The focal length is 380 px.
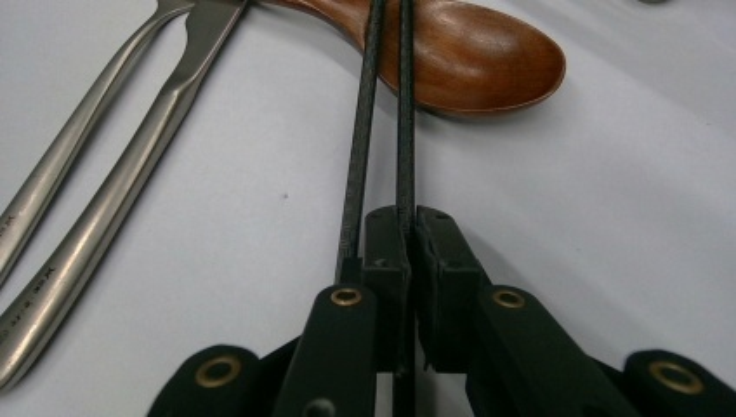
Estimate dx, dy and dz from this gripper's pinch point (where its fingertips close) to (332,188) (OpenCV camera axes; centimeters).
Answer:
(-2.0, -1.3, 0.7)

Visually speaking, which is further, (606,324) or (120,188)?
(120,188)

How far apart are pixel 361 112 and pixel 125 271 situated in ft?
0.288

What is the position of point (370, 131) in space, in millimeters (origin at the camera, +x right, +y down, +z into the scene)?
(1, -23, 113)

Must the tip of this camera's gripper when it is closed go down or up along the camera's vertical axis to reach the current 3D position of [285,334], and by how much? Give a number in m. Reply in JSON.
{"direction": "down", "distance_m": 0.029}

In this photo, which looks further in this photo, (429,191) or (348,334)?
(429,191)

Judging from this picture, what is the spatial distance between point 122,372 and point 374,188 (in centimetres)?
8.8

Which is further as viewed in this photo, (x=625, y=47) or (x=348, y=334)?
(x=625, y=47)

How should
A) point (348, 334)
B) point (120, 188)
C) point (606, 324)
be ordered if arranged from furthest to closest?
1. point (120, 188)
2. point (606, 324)
3. point (348, 334)

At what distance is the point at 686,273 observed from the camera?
0.108 meters

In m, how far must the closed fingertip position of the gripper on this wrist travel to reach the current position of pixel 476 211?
0.025

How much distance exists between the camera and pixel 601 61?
0.132m

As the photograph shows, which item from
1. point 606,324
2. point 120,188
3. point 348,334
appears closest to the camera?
point 348,334

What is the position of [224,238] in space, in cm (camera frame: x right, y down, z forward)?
(-4.4, 0.9, 11.7)

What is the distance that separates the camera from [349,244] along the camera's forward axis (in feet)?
0.317

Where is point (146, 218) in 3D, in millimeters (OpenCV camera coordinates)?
(-72, 3, 122)

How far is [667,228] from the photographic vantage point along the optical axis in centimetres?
11.2

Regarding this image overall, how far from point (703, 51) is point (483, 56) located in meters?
0.082

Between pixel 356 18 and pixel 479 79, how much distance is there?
1.88 inches

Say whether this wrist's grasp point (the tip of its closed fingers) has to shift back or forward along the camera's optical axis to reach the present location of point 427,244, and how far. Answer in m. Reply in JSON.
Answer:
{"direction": "back", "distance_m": 0.031}

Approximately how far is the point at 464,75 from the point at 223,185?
3.36 inches

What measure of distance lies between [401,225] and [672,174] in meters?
0.093

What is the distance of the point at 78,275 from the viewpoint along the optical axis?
116 millimetres

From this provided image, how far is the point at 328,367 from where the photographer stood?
0.052 meters

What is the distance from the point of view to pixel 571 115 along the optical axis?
0.126m

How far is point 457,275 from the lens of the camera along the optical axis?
7.1 centimetres

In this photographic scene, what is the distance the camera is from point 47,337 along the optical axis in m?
0.111
